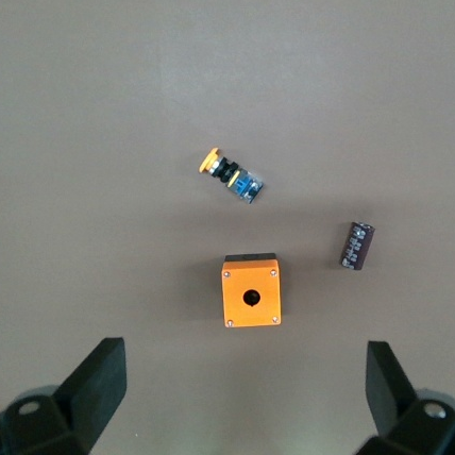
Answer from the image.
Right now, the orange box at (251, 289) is 37 centimeters from the gripper tips.
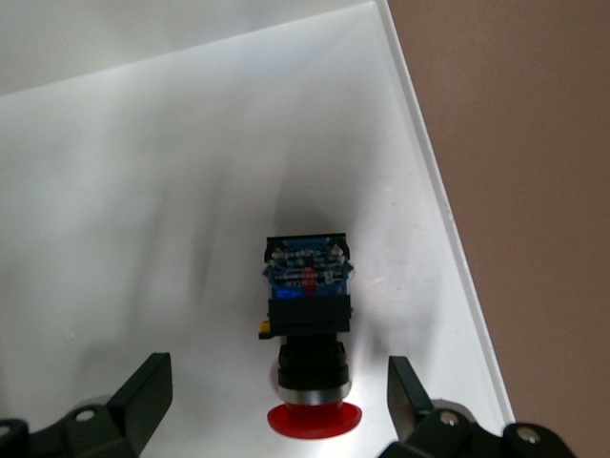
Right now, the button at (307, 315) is 3 centimeters from the gripper tips.
